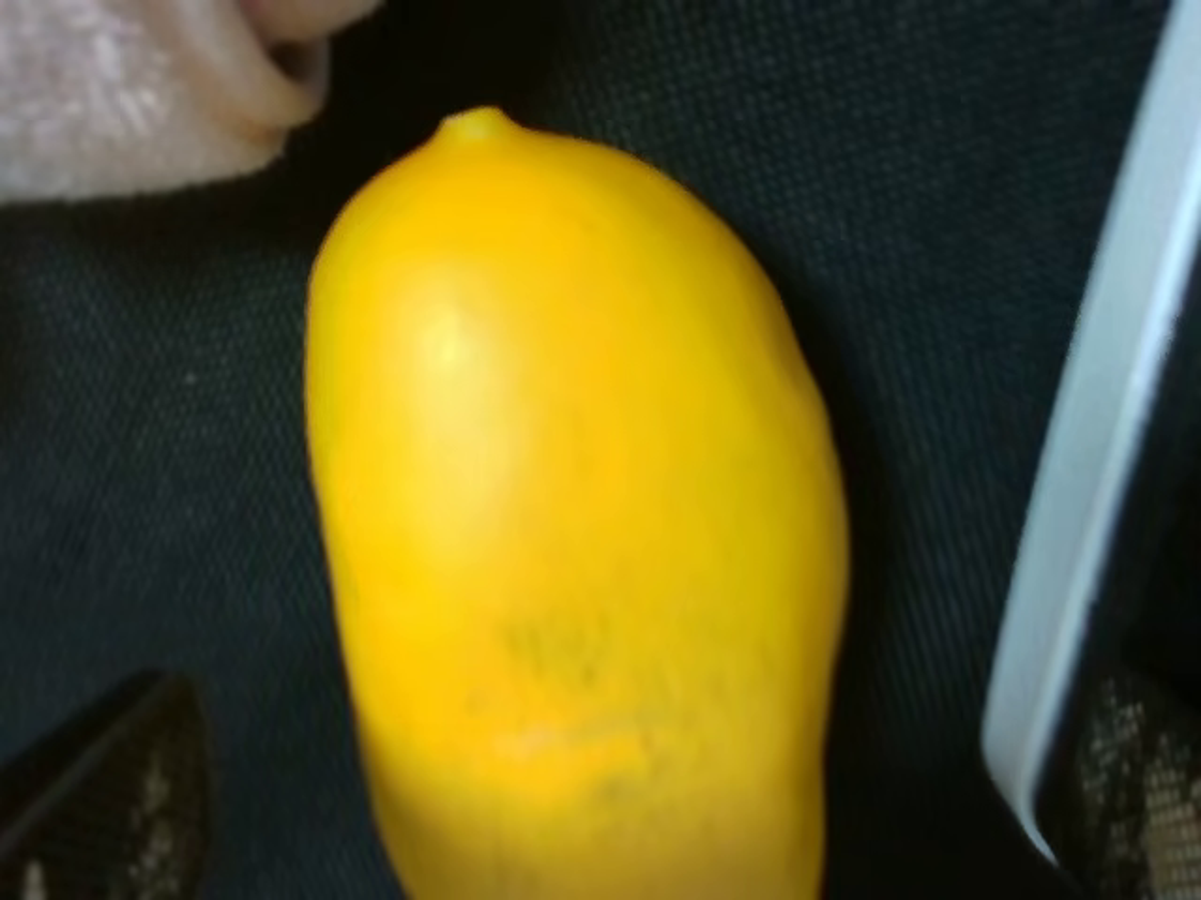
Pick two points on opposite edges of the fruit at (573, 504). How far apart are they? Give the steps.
Actual size ≈ 5.9 cm
Edge pixels: (319, 504), (841, 504)
Apparent size = 841 - 319 = 522 px
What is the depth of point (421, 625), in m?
0.12
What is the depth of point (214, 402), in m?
0.17
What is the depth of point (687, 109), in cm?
15.2
